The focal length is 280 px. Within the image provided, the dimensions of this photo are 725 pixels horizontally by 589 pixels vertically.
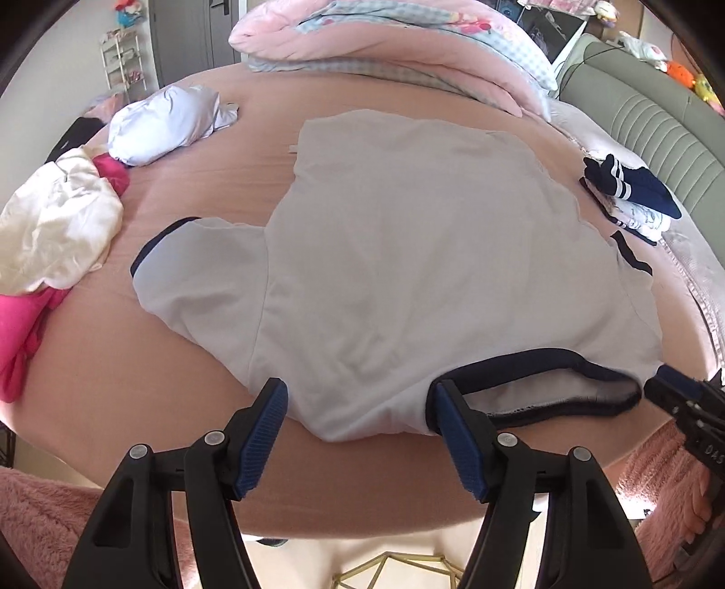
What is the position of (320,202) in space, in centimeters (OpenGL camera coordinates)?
(-3.1, 8.8, -21.4)

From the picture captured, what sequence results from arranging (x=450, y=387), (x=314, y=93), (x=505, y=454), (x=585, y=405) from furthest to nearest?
1. (x=314, y=93)
2. (x=585, y=405)
3. (x=450, y=387)
4. (x=505, y=454)

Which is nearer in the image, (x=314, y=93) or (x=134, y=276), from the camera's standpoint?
(x=134, y=276)

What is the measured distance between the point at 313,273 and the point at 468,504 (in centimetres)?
16.5

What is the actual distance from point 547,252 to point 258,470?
27.5cm

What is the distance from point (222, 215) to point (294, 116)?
26.5cm

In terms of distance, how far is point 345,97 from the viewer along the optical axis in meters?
0.43

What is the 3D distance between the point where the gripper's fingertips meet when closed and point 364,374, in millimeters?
13

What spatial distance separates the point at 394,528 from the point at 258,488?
2.82 inches

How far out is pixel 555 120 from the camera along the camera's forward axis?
0.62m

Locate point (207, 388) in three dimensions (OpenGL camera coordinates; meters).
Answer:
(-0.084, -0.044, -0.135)

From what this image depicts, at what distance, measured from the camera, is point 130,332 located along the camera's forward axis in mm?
146

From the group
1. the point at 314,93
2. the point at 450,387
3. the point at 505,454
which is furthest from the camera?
the point at 314,93

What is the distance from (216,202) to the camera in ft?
0.73

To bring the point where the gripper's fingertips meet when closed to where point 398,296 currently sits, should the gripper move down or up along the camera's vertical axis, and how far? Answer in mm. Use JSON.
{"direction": "up", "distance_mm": 44}

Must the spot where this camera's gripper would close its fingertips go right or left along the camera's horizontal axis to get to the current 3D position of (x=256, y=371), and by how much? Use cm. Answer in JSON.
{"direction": "left", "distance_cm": 5.4}

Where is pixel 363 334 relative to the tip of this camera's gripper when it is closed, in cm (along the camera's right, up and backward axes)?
(0.3, 2.1, -2.5)

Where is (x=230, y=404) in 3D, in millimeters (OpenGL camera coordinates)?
(-69, -51, -133)

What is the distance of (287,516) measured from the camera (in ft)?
0.35

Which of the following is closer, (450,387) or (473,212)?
(450,387)

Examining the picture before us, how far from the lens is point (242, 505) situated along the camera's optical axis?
0.345 ft

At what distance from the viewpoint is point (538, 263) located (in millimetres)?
205

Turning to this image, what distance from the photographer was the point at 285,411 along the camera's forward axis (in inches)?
4.40

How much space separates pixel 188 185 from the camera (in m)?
0.24

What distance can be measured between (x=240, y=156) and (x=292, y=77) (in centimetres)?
51.5

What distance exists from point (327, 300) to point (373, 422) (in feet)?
0.25

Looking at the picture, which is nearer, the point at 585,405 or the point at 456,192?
the point at 585,405
